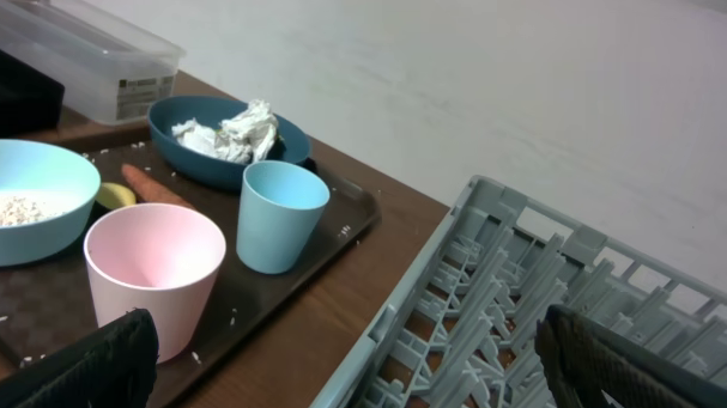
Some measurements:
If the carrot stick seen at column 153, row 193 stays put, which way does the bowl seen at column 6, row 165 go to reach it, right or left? right
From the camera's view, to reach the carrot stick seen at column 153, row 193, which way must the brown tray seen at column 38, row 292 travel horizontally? right
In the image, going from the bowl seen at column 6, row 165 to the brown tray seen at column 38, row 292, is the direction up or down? down
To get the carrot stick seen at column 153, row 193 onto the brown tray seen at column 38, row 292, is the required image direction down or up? down
